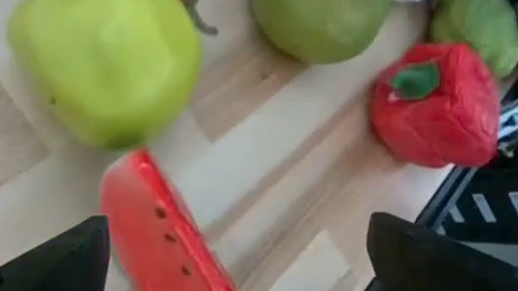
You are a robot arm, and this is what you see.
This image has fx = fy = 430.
**Question:** From the camera's viewpoint, on which side of the yellow-green fruit near x=101, y=33 is the red slice near x=183, y=285 located: left or right?
**Answer:** right

**Question:** Which way, right or left, should the view swing so the shot moves off the yellow-green fruit near x=101, y=33 and onto the red slice near x=183, y=285?
**Answer:** right

